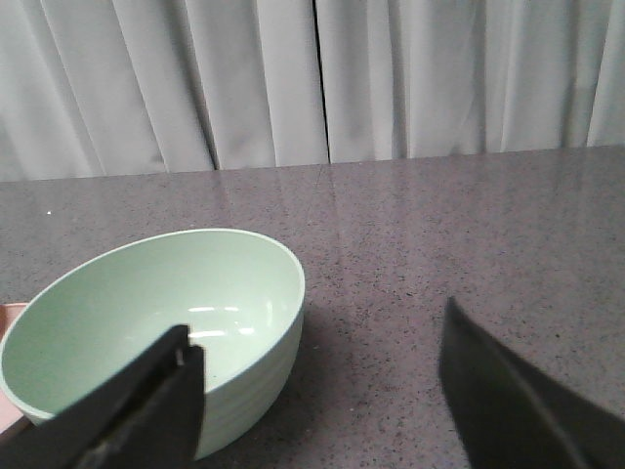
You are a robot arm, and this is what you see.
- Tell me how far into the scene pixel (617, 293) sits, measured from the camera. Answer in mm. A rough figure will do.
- Approximately 427 millimetres.
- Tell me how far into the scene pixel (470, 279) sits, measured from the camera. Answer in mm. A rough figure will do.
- Approximately 470 millimetres.
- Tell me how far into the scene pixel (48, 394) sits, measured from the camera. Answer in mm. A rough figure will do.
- Approximately 315 millimetres.
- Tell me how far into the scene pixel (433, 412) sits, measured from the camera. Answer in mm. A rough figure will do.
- Approximately 340 millimetres.
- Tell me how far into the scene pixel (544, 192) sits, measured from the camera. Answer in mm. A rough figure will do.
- Approximately 609 millimetres.
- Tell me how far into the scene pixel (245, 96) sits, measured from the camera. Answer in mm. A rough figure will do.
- Approximately 758 millimetres.
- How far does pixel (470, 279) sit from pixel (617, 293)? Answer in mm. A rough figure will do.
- Approximately 123 millimetres.
